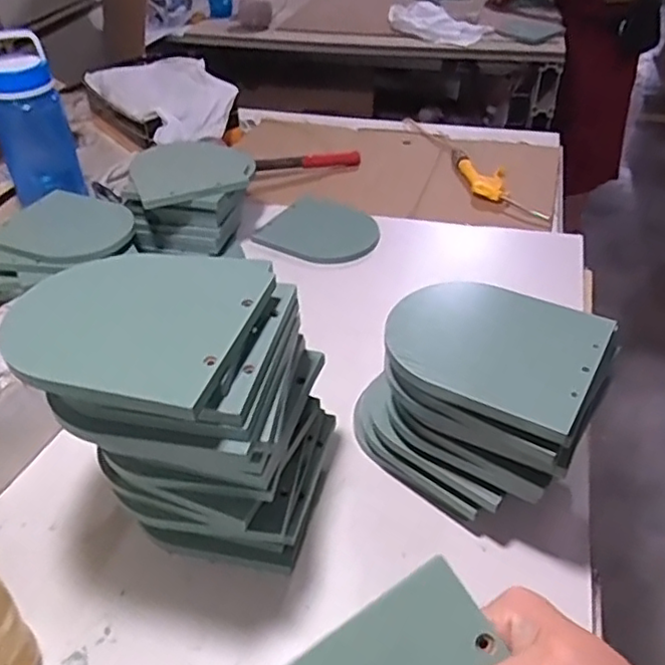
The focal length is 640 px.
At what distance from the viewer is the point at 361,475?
642mm

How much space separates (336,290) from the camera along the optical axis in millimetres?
912

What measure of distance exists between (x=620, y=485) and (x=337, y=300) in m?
1.16

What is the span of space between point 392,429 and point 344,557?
4.82 inches

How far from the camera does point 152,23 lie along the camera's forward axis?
7.314ft

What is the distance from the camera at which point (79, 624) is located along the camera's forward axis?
1.726 feet

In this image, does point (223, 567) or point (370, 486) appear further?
point (370, 486)

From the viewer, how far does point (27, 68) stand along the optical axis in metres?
0.93

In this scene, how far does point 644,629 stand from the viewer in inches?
55.81

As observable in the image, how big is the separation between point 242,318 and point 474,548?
303mm

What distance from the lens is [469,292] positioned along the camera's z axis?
0.57m

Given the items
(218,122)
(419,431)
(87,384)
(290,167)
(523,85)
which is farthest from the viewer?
(523,85)

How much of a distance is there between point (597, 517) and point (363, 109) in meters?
1.70

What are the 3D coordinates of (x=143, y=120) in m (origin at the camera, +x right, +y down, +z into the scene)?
(-0.366, -0.411, 1.231)

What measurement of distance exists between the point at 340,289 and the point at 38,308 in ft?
1.69

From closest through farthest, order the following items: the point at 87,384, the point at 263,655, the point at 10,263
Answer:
the point at 87,384, the point at 263,655, the point at 10,263

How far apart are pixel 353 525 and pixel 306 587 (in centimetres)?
7.5

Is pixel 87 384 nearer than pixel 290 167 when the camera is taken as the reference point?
Yes

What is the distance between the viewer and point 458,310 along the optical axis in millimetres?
552

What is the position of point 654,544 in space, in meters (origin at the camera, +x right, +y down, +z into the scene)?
(0.790, 0.521, 1.563)

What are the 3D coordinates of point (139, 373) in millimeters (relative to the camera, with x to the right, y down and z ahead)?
(-123, 26, 404)

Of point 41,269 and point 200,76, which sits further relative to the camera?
point 200,76

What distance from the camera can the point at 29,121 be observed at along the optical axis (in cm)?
95.0
